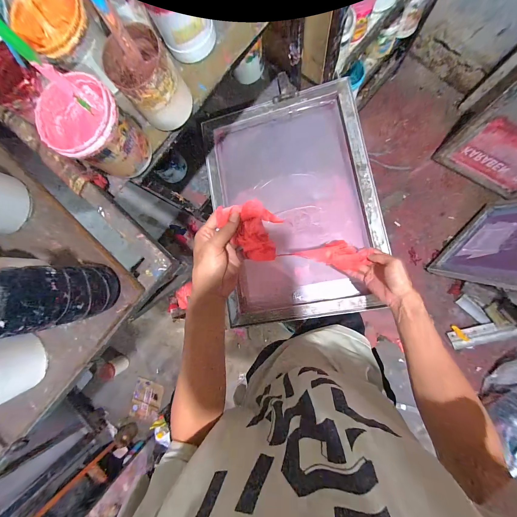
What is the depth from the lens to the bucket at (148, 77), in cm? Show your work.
Edges: (111, 34), (179, 128)
True size across the line of sight ≈ 20.9 cm
Size in pixels = √((179 − 111)² + (128 − 34)²) = 116 px
Focal length ≈ 230 px
Distance = focal length × true size / size in pixels = 230 × 20.9 / 116 = 41.4 cm
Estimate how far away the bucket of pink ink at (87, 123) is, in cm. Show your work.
Edges: (34, 107), (152, 155)
True size across the line of sight ≈ 22.9 cm
Size in pixels = √((152 − 34)² + (155 − 107)²) = 127 px
Distance = focal length × true size / size in pixels = 230 × 22.9 / 127 = 41.5 cm
